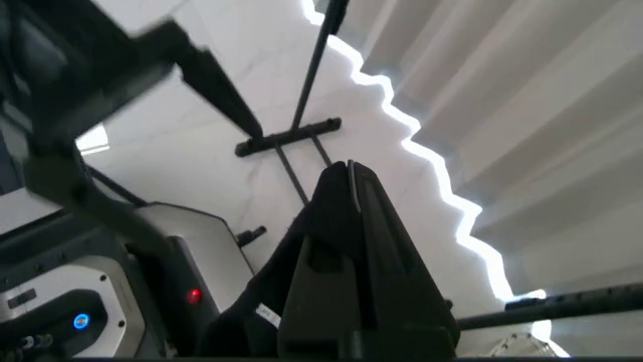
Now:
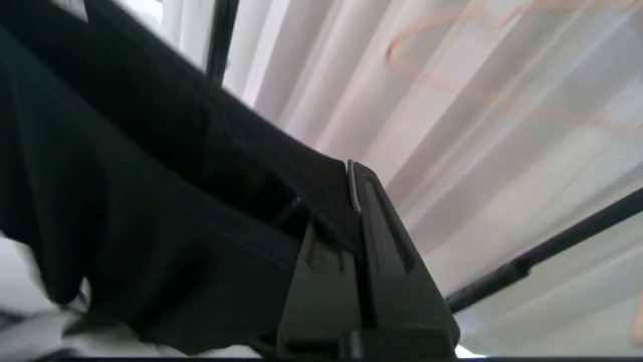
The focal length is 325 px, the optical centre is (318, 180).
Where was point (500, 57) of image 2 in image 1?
out of view
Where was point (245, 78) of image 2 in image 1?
[368, 13]
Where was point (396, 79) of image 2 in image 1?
[560, 23]
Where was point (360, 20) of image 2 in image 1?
out of view
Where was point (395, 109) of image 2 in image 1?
[547, 62]
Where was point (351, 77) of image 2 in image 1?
[497, 18]
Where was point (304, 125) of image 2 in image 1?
[425, 72]
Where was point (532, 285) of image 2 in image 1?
out of view
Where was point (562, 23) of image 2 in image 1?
out of view
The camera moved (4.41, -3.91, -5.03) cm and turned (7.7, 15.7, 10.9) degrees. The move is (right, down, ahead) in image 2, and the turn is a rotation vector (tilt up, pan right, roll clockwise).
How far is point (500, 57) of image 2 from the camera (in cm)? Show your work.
In image 1: out of view, so can't triangulate
Estimated depth ≈ 81.1 cm
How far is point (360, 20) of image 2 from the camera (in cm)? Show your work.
In image 1: out of view, so can't triangulate
Estimated depth ≈ 101.6 cm
